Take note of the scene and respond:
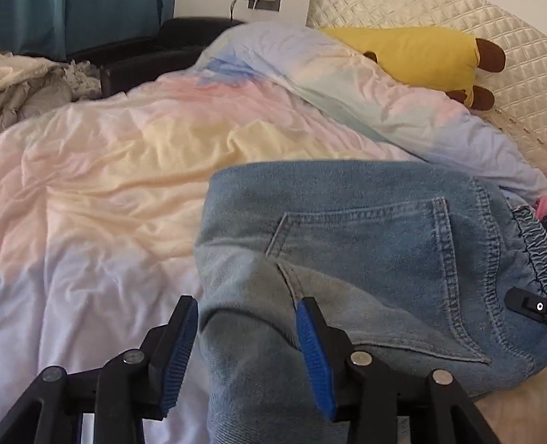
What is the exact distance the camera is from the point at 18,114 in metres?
0.560

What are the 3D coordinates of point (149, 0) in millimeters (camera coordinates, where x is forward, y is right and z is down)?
(1120, -649, -1264)

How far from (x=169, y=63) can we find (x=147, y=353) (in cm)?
94.0

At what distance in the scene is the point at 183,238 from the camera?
260 millimetres

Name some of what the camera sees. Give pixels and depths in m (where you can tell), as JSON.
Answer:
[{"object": "pastel duvet", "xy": [83, 202], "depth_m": 0.258}, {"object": "yellow plush toy", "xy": [418, 54], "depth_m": 0.510}, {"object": "quilted cream headboard", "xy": [532, 69]}]

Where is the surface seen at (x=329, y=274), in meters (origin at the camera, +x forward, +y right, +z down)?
(0.201, 0.041, 0.038)

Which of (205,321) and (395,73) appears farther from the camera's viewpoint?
(395,73)

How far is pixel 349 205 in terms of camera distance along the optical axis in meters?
0.231

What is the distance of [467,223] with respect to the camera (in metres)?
0.191

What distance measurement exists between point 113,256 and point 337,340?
0.217 meters

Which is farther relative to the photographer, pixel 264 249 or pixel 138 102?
pixel 138 102

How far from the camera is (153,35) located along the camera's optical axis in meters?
1.302

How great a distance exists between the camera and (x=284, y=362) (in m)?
0.119

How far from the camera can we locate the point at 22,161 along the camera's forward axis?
269 millimetres

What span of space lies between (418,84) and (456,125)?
170mm

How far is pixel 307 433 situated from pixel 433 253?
6.31 inches

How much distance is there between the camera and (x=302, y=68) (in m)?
0.540

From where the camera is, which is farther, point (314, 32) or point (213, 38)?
point (213, 38)
